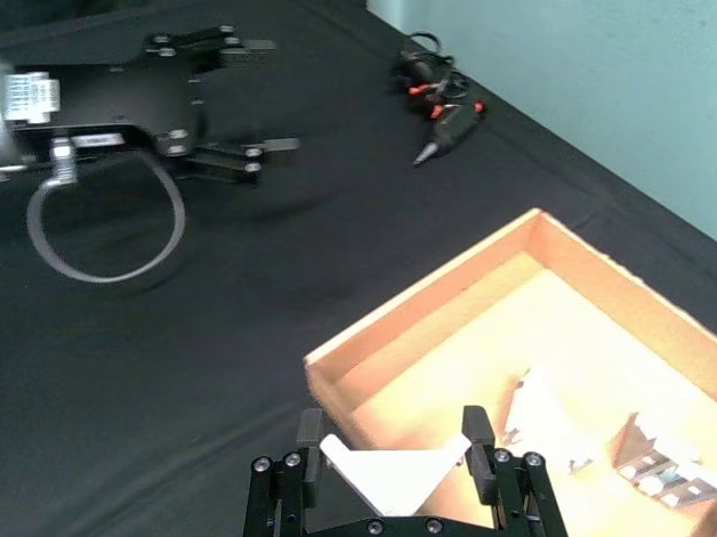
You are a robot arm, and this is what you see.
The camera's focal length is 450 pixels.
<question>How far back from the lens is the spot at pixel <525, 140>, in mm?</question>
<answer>about 438 millimeters</answer>
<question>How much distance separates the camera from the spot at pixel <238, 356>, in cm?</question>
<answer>about 28.4 centimeters</answer>
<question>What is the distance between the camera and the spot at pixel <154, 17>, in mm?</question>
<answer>about 557 millimeters</answer>
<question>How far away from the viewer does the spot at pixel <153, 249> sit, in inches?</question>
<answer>about 13.1 inches</answer>
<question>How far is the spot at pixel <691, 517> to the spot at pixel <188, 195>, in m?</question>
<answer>about 0.392 meters</answer>
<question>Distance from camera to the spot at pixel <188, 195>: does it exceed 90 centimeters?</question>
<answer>nope</answer>
